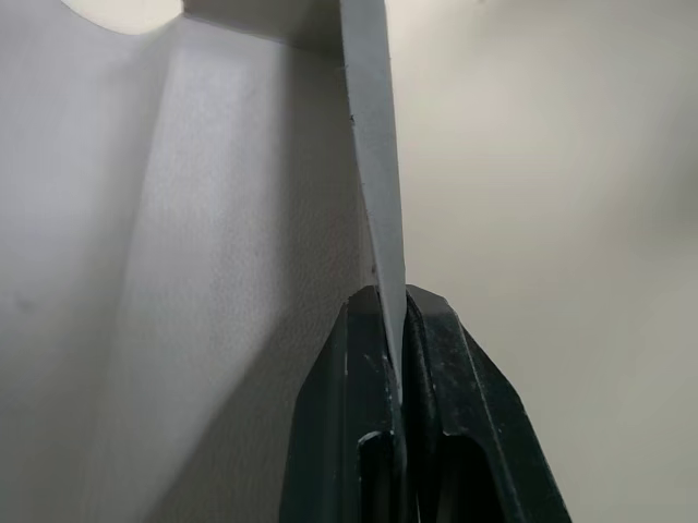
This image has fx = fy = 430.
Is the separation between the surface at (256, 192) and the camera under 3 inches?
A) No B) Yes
A
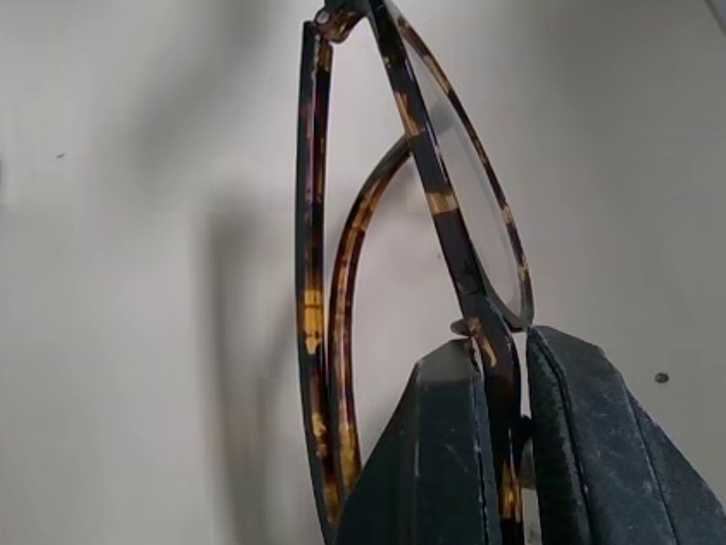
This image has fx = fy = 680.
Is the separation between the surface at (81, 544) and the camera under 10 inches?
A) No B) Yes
B
